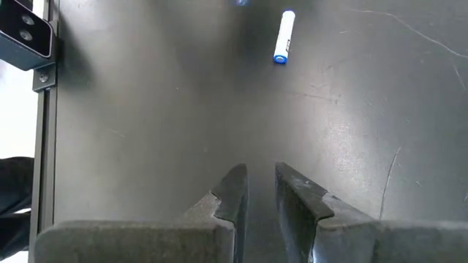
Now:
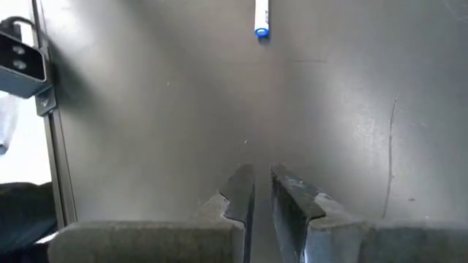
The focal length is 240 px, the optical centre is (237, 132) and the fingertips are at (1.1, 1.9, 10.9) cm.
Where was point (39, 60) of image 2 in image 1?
[47, 34]
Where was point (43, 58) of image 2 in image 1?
[51, 32]
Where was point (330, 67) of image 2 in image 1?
[338, 107]
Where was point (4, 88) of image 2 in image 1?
[3, 56]
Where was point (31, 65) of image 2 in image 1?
[37, 38]
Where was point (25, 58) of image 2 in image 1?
[33, 29]
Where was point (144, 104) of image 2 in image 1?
[146, 102]
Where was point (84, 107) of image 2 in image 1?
[83, 90]
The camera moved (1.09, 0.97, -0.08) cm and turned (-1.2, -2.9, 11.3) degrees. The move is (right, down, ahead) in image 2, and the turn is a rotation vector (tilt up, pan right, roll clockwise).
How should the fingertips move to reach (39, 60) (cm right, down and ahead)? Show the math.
In image 1: (47, 34)
Lens distortion: small
Without the rotation = (47, 34) rotated by (1.2, 2.9, -11.3) degrees = (50, 69)
Shift in x = 50 − 39 = 11 px
Pixels from centre = 50 − 237 = -187 px
Depth = (focal length × move right − pixels from centre × move ahead) / shift = (240 × 1.09 − (-187) × (-0.08)) / 11 = (261.6 − 14.96) / 11 = 246.64 / 11 = 22.4 cm
Right of the camera ≈ -18.8 cm
Down from the camera ≈ -6.9 cm
Offset = (right, down, depth) − fingertips = (-18.8, -6.9, 22.4) − (1.1, 1.9, 10.9) = (-19.9, -8.8, 11.5) cm
Would the fingertips close on that exact spot? no
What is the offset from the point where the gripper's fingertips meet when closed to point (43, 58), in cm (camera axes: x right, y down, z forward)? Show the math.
In image 1: (51, 32)
Lens distortion: small
Without the rotation = (51, 32) rotated by (1.2, 2.9, -11.3) degrees = (53, 66)
Shift in x = 53 − 43 = 10 px
Pixels from centre = 53 − 237 = -184 px
Depth = (focal length × move right − pixels from centre × move ahead) / shift = (240 × 1.09 − (-184) × (-0.08)) / 10 = (261.6 − 14.72) / 10 = 246.88 / 10 = 24.7 cm
Right of the camera ≈ -20.4 cm
Down from the camera ≈ -7.8 cm
Offset = (right, down, depth) − fingertips = (-20.4, -7.8, 24.7) − (1.1, 1.9, 10.9) = (-21.5, -9.7, 13.8) cm
Would the fingertips close on that exact spot? no
